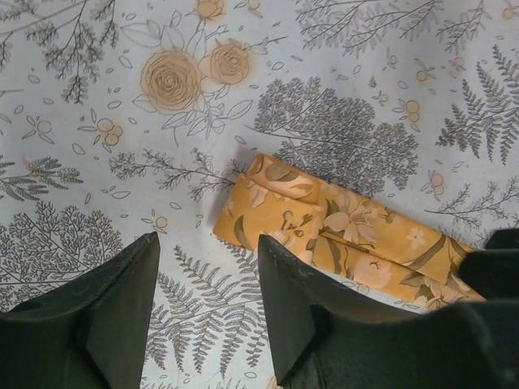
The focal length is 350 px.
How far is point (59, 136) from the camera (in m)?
0.217
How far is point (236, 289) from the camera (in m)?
0.245
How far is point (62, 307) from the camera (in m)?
0.072
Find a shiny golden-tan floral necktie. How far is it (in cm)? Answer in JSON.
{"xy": [338, 230], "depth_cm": 24.7}
